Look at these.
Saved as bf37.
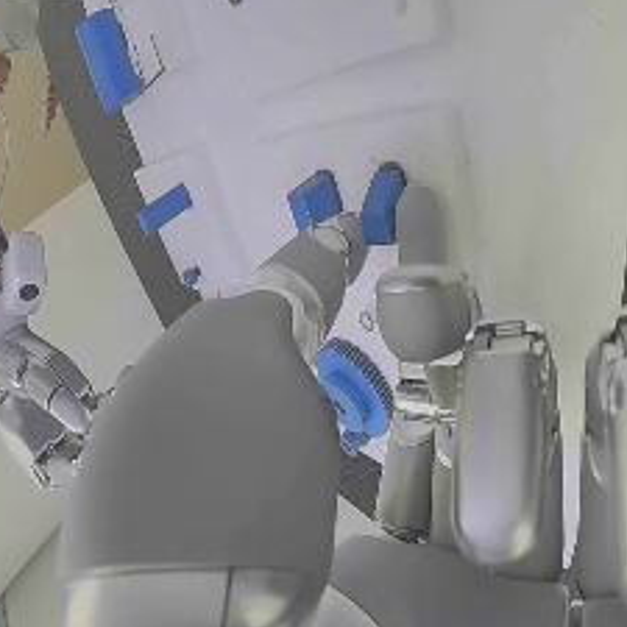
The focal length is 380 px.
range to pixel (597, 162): 0.081 metres
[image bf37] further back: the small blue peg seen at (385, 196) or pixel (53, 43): pixel (53, 43)
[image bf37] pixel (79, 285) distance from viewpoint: 1.307 metres
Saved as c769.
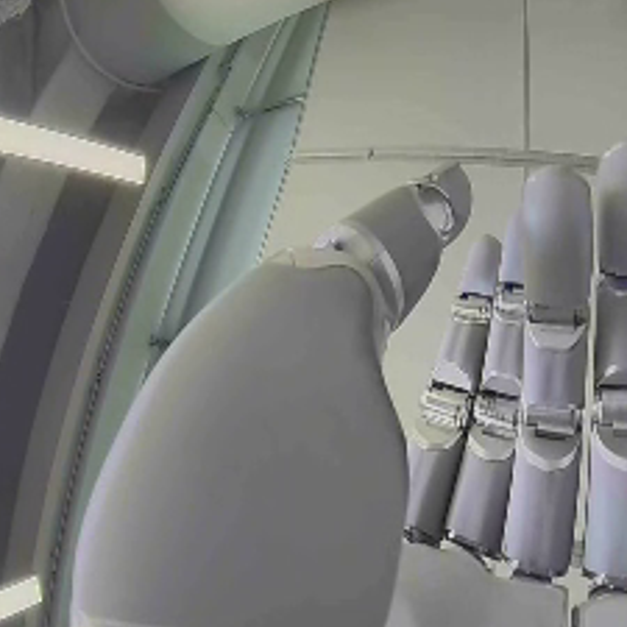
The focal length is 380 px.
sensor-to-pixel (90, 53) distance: 1.692 metres
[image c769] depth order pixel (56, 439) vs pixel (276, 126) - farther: pixel (276, 126)
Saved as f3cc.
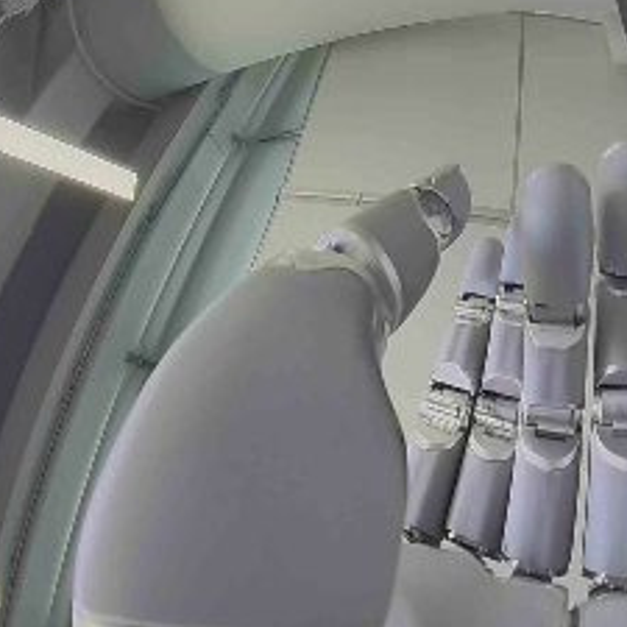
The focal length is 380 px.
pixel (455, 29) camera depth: 1.448 metres
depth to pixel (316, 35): 1.383 metres
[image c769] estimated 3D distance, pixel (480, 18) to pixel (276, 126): 1.200 metres
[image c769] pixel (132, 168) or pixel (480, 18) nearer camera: pixel (480, 18)
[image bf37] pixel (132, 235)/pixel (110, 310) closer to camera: pixel (132, 235)
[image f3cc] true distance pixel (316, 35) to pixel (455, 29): 0.637 metres
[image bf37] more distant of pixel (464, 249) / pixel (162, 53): pixel (162, 53)
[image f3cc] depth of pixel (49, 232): 1.591 metres
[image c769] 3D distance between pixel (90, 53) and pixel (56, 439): 1.534 metres
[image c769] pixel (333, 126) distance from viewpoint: 1.402 metres
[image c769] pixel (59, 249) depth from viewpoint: 1.608 metres
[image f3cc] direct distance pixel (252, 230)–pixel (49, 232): 1.020 metres
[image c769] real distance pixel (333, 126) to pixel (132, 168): 0.830 metres
